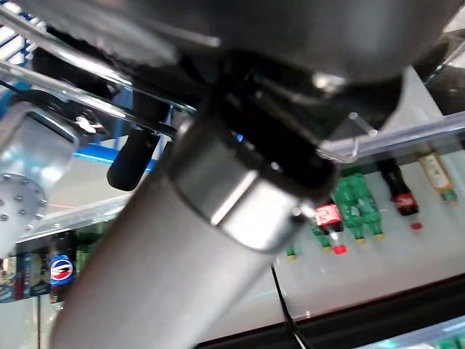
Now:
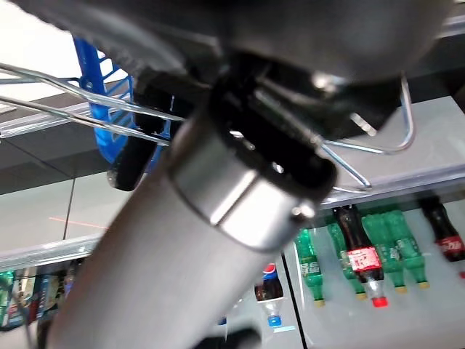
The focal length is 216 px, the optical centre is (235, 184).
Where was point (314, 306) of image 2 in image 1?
[287, 260]
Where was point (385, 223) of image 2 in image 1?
[348, 185]
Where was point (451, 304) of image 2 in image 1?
[403, 251]
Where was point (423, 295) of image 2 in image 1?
[379, 245]
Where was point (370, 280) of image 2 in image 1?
[331, 232]
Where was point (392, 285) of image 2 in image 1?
[353, 237]
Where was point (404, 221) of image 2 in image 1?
[364, 183]
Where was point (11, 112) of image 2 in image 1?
out of view
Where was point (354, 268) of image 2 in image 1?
[319, 224]
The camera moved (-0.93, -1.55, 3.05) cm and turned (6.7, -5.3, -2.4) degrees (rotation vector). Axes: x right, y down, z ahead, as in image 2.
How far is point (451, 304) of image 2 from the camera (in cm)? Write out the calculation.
In image 1: (403, 251)
Lens distortion: too large to triangulate
Depth by eye ≈ 57.5 cm
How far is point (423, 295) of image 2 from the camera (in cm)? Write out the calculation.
In image 1: (379, 245)
Lens distortion: small
Corrected for the turn = (379, 245) rotated by (-6.7, 5.3, 2.4) degrees = (414, 286)
Parallax in x = 414 − 423 = -9 px, too small to triangulate
Depth by eye ≈ 59.8 cm
